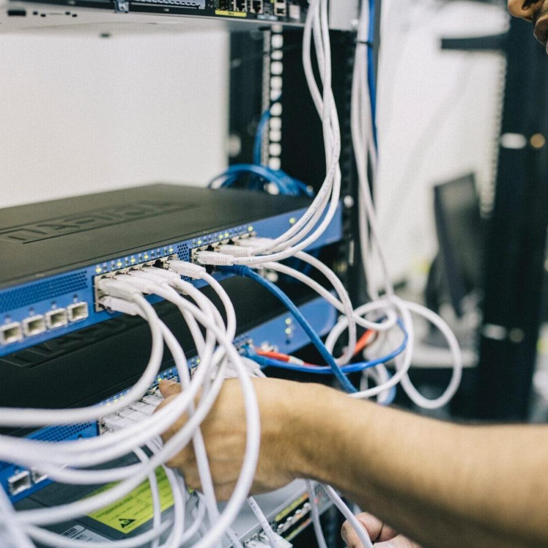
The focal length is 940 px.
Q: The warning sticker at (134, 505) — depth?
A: The camera is 86 centimeters from the warning sticker at (134, 505).
